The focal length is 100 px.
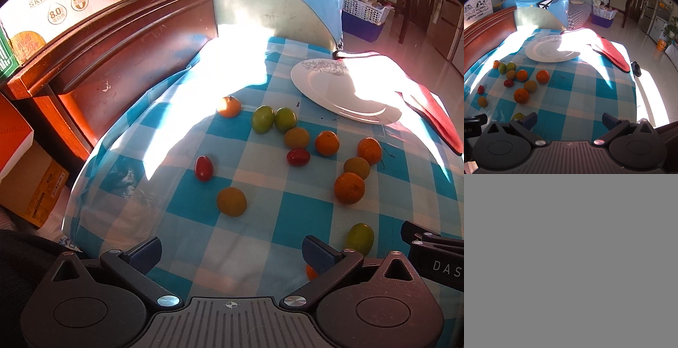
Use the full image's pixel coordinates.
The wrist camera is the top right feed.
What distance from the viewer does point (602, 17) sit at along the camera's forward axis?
4.355 feet

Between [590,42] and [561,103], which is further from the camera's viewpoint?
[590,42]

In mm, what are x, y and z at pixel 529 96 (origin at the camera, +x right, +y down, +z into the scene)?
(-91, 14, 212)

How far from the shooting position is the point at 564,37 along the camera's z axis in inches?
14.76

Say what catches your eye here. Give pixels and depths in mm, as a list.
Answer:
- red cloth (611, 52): 289 mm
- basket (603, 12): 1236 mm
- white plate (549, 48): 325 mm

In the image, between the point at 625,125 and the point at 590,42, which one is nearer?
the point at 625,125

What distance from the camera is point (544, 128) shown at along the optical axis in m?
0.17

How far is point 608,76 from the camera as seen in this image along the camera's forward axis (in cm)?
26.1

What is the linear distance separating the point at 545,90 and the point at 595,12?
1.84 meters

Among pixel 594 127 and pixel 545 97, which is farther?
pixel 545 97

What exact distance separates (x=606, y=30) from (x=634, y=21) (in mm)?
3098

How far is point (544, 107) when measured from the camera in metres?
0.20

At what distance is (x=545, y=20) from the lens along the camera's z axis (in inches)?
16.62

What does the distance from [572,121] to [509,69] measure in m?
0.21

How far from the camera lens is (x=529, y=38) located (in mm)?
397

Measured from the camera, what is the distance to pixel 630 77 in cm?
26.9

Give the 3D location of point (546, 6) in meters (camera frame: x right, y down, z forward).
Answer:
(-0.113, -0.409, 0.349)

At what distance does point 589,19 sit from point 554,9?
5.413 ft
